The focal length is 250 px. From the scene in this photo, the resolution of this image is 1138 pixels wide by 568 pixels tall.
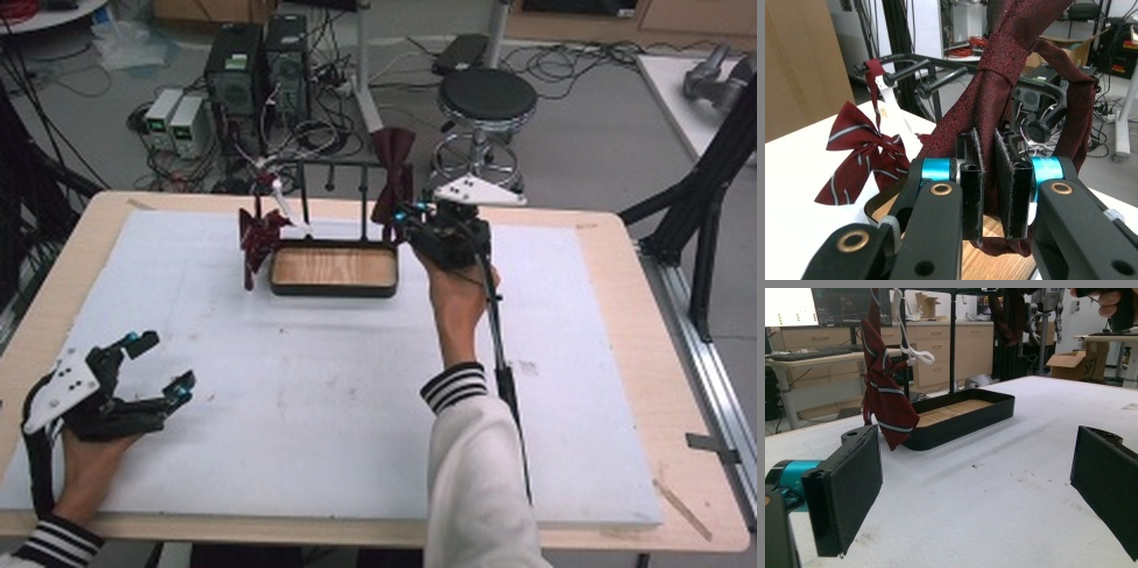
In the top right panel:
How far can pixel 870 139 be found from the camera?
298 millimetres

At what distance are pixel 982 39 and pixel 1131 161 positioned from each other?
1.967 metres

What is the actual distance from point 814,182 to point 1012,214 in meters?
0.391

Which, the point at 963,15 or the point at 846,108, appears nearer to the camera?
the point at 846,108

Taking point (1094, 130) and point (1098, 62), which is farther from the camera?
point (1098, 62)

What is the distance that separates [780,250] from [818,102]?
1784mm

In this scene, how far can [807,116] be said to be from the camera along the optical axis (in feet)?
6.039

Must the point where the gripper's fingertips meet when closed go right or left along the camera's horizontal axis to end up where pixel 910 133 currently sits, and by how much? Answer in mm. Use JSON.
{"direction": "left", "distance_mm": 55}

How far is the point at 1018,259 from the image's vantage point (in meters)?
0.256

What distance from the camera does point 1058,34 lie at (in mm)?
2714

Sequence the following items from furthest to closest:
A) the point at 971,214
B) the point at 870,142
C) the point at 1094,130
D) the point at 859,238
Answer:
the point at 1094,130 > the point at 870,142 > the point at 971,214 > the point at 859,238

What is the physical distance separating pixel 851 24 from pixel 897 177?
206.0 centimetres

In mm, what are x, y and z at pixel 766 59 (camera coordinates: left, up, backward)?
(1120, 485, -1556)

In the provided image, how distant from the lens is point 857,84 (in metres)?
2.419

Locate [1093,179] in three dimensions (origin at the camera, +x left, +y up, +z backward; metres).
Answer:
(-0.722, -0.199, -1.266)

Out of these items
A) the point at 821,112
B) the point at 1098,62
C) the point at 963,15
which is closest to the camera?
the point at 821,112

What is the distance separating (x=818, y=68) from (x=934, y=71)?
1.829 meters

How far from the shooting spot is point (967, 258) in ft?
0.859

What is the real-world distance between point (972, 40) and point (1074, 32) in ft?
3.483

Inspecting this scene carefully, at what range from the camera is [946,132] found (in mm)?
98

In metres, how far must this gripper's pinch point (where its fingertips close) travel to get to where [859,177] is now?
0.242

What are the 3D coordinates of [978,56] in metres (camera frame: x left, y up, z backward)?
(-0.292, 0.884, -2.676)

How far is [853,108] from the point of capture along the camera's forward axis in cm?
28.2

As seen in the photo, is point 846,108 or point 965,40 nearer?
point 846,108

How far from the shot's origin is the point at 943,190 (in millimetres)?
68

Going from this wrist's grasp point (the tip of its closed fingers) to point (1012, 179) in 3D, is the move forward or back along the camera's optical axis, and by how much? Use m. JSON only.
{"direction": "back", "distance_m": 0.035}

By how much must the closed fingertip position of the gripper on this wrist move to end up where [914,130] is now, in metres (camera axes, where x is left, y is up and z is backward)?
(0.087, 0.027, -0.411)
